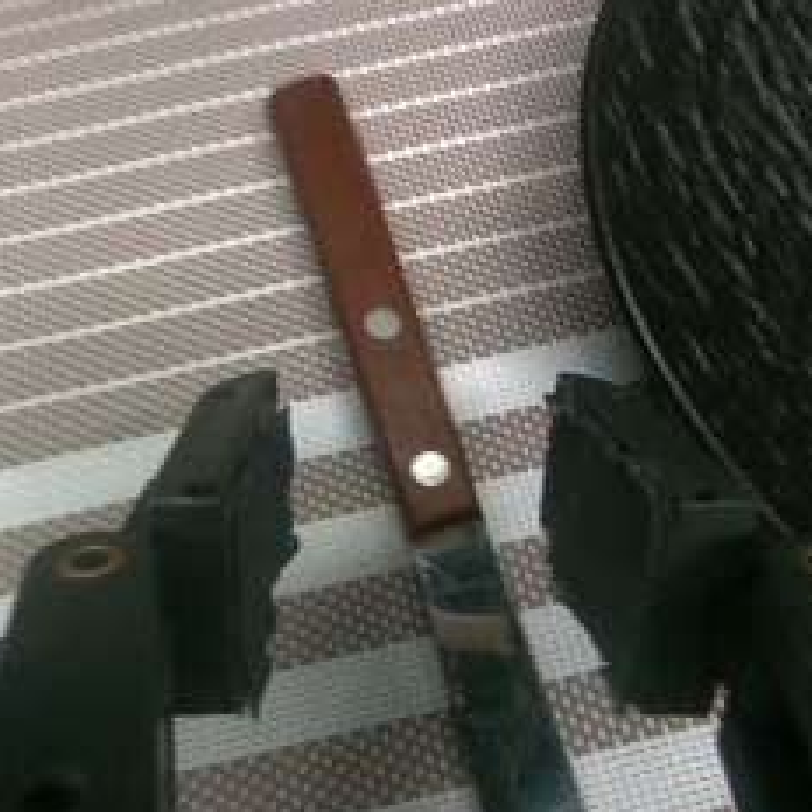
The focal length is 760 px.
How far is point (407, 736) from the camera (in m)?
0.12
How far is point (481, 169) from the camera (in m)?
0.16
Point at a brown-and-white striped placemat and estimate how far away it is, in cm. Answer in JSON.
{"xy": [106, 267], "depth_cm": 15.4}
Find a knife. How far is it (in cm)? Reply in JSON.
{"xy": [498, 705], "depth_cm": 11.4}
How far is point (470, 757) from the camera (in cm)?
11.3
